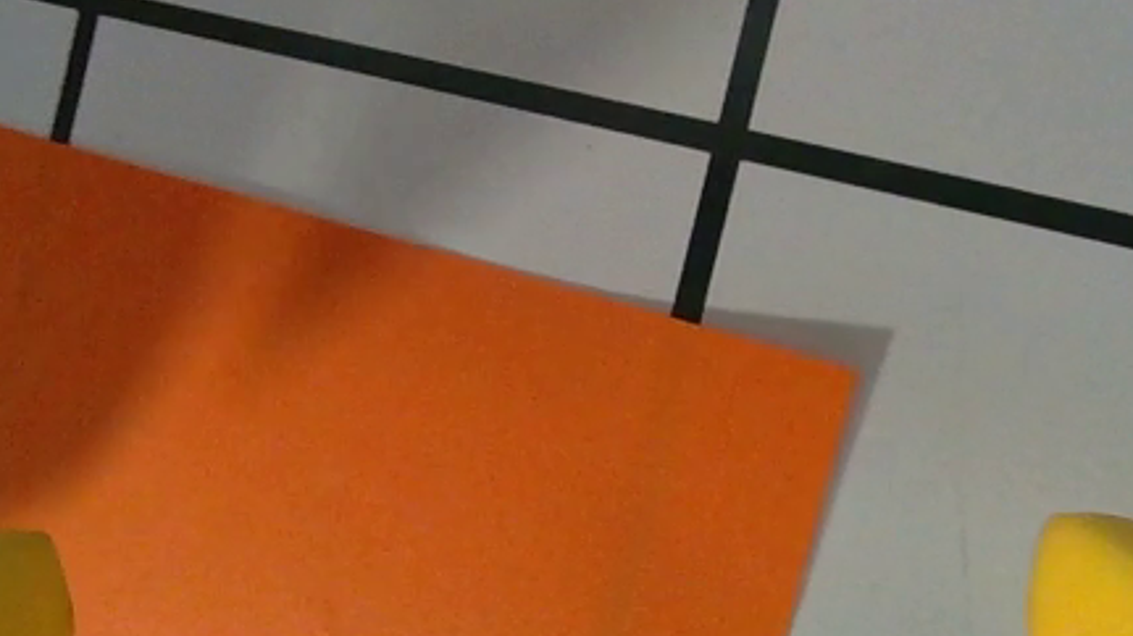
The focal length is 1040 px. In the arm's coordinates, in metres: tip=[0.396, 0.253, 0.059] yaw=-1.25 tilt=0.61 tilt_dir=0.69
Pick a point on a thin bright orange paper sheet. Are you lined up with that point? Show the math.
Thin bright orange paper sheet: at (427, 529)
Where the gripper would land, going straight down: (622, 492)
Error right in the picture ≈ -0.027 m
Error up in the picture ≈ -0.006 m
Picture right, in the arm's axes = (cos(yaw), sin(yaw)) = (cos(-1.25), sin(-1.25)) = (0.315, -0.949)
Picture up, in the arm's axes = (-sin(yaw), cos(yaw)) = (0.949, 0.315)
Move = error right × picture right + error up × picture up = -0.027 × (0.315, -0.949) + (-0.006) × (0.949, 0.315) = (-0.014, 0.024) m
Goal = tip + move = (0.396, 0.253) + (-0.014, 0.024) = (0.382, 0.277) m
Length of the move = √((-0.014)² + 0.024²) = 0.028 m
Lined up (within 0.02 m)? 0.028 ≥ 0.02, so no
